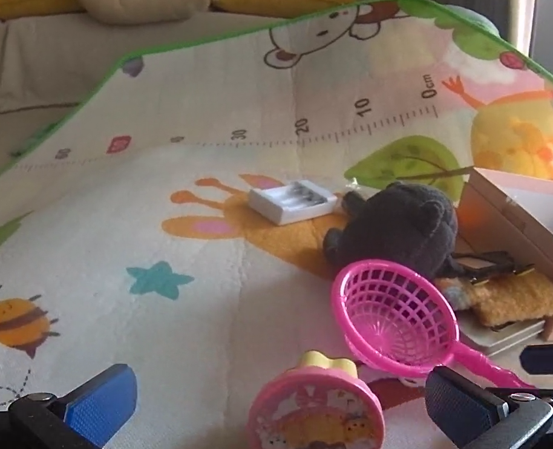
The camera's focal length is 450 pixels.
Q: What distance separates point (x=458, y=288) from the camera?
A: 28.5 centimetres
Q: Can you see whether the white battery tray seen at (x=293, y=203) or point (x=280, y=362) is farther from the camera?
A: the white battery tray seen at (x=293, y=203)
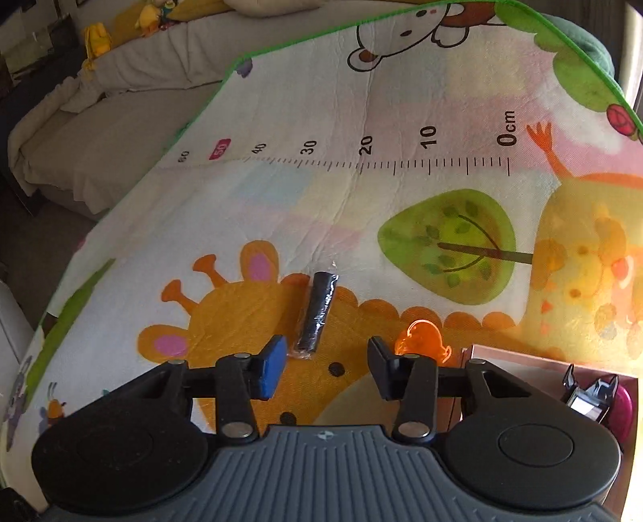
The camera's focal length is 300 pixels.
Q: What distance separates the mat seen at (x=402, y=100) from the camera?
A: 35.2 centimetres
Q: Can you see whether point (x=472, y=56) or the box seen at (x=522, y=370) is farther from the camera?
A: point (x=472, y=56)
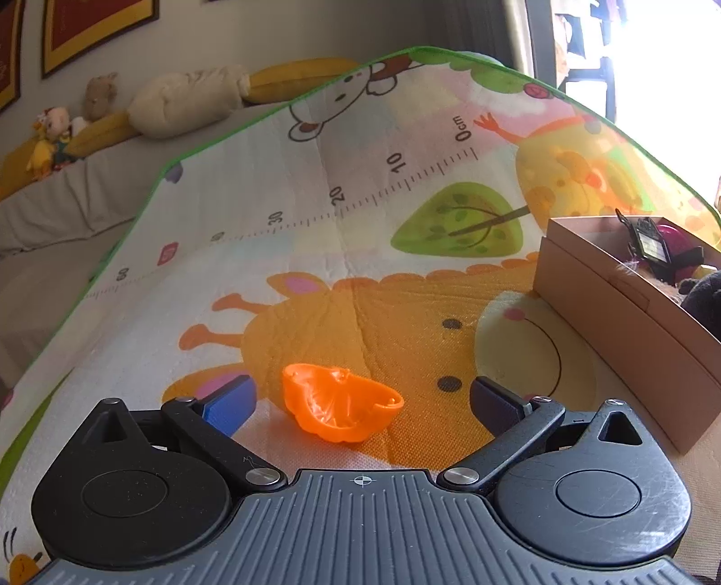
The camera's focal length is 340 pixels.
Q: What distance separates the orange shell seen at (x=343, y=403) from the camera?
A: 15.9 centimetres
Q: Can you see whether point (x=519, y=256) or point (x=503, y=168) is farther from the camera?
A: point (x=503, y=168)
